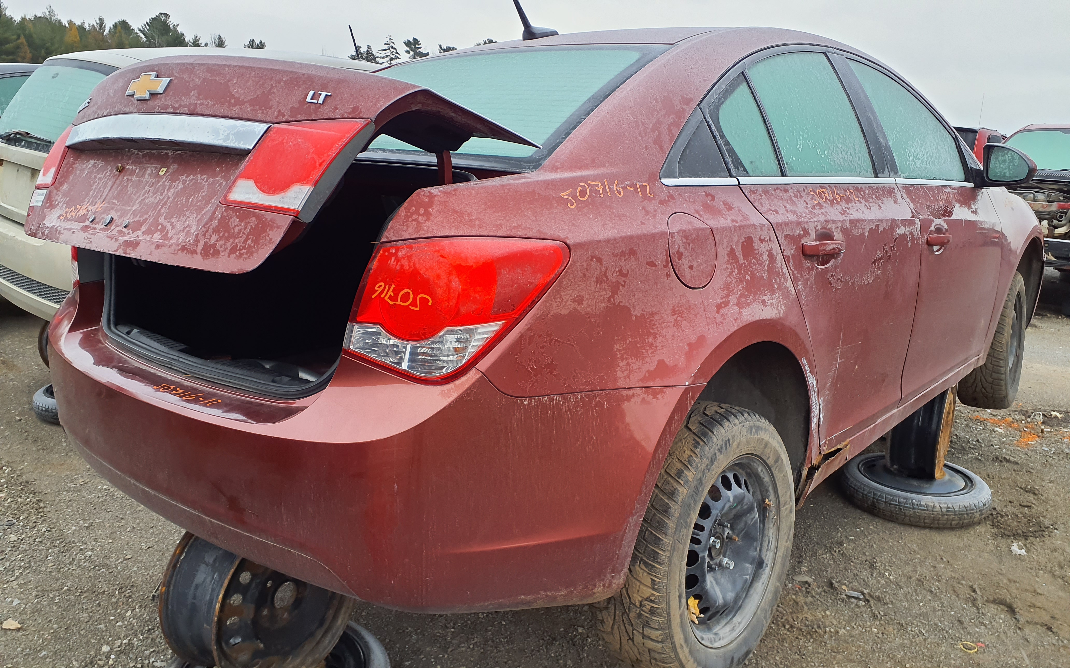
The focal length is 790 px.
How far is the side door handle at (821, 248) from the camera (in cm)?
191.4
